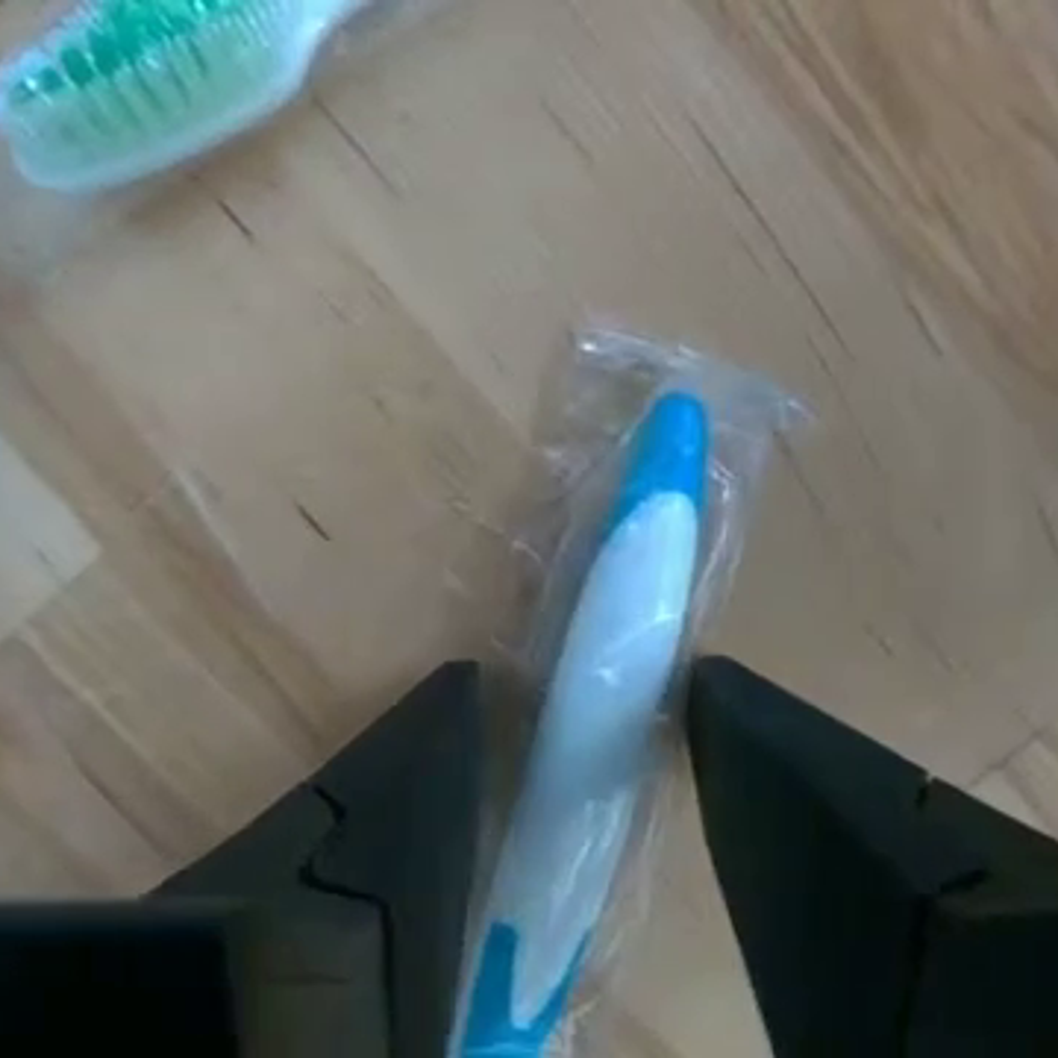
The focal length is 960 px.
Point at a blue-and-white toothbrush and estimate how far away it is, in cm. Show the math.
Location: (592, 750)
Opposite edges: (541, 715), (653, 748)
Apparent span = sqrt((653 - 541)^2 + (748 - 715)^2) = 117 px
Physical span ≈ 1.3 cm
Distance from the camera = focal length * physical span / apparent span = 960 * 1.3 / 117 = 10.7 cm
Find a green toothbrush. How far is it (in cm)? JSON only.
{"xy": [154, 77], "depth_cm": 8.9}
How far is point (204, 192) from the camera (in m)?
0.098
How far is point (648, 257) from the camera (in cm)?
9.9
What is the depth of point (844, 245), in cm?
9.9
